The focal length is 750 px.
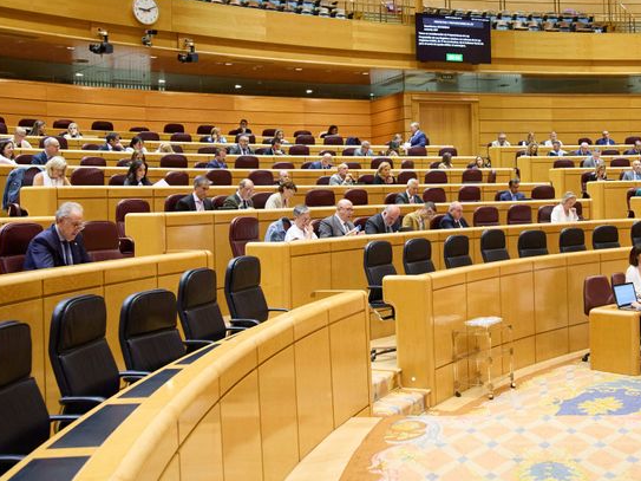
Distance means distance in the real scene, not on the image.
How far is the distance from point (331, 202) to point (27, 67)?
832cm

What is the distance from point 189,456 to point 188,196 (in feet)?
16.3

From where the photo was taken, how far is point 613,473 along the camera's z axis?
3370 millimetres

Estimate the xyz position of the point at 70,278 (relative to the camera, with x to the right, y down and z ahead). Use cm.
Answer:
(-115, 18, 368)

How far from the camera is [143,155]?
30.2ft

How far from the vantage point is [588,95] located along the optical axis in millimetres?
16076

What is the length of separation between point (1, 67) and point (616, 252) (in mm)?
11334

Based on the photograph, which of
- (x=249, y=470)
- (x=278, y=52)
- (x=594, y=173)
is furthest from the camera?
(x=278, y=52)

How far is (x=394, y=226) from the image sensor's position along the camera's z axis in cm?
704

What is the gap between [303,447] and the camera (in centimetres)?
363

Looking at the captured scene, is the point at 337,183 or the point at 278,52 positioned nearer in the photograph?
the point at 337,183

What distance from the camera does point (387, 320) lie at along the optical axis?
668 cm

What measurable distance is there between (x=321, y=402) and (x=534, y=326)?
3128 mm

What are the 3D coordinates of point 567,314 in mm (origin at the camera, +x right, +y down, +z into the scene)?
(2296, 693, 6742)

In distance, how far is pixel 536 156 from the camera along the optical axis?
1273cm

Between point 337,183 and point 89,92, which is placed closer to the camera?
point 337,183

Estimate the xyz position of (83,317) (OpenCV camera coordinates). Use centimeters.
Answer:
(-85, 28, 286)

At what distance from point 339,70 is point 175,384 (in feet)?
43.6

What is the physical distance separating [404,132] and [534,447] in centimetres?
1228

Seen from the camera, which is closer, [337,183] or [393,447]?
[393,447]

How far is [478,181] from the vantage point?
10600mm

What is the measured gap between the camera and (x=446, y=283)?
5.38 metres

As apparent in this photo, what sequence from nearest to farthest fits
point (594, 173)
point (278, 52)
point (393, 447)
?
point (393, 447) < point (594, 173) < point (278, 52)
